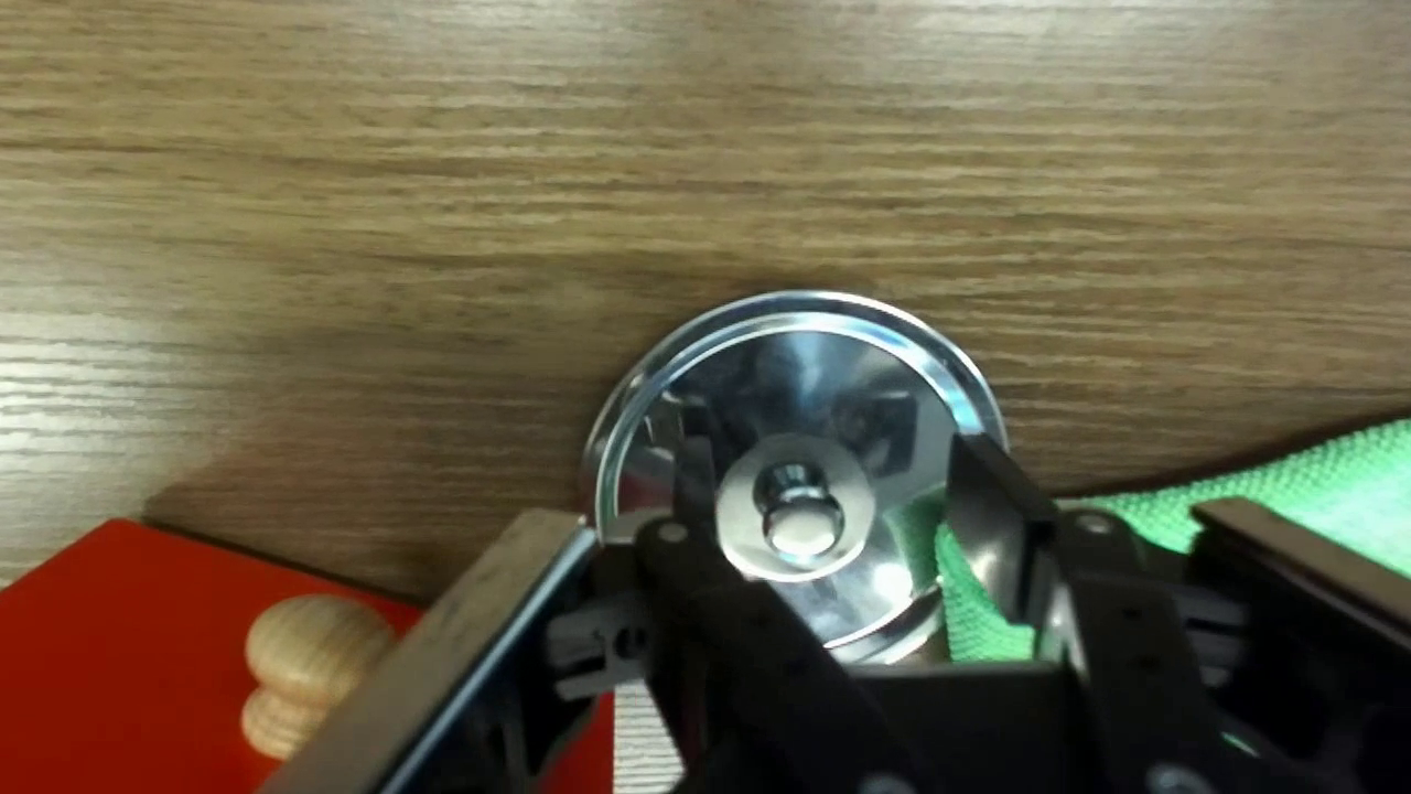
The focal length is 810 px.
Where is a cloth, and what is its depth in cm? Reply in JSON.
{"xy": [1335, 486], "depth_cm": 18.6}
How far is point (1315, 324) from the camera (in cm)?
18.4
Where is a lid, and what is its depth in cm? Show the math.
Location: (825, 389)
Opposite edges: (633, 369), (912, 501)
Apparent size = √((912 - 633)² + (501 - 369)²) = 309 px
Real size ≈ 6.8 cm
Distance = focal length · real size / apparent size = 810 · 6.8 / 309 = 17.8 cm
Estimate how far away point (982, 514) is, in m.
0.153
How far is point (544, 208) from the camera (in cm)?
16.5
